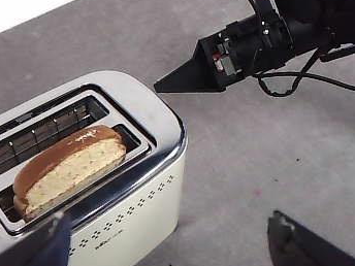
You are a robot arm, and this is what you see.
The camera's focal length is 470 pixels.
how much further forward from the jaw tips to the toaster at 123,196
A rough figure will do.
0.26 metres
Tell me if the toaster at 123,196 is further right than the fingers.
no
